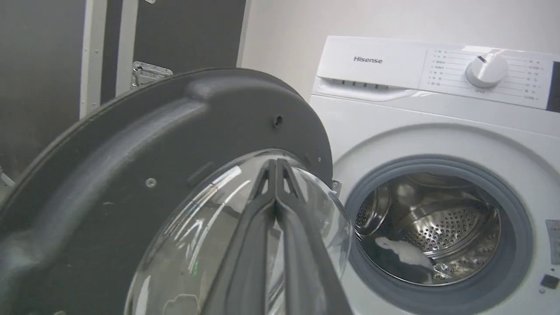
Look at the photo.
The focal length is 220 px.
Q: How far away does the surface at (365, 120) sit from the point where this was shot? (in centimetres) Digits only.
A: 41.7
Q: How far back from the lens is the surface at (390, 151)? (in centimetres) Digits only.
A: 41.9
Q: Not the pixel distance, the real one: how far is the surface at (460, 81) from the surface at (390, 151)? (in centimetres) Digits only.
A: 16.8
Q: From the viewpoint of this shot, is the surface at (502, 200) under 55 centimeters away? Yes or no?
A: Yes.
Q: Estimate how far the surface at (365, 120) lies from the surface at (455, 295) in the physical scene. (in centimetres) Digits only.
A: 40.6
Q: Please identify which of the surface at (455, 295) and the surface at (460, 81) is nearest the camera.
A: surface at (460, 81)
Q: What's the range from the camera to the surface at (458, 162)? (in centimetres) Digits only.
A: 37.6
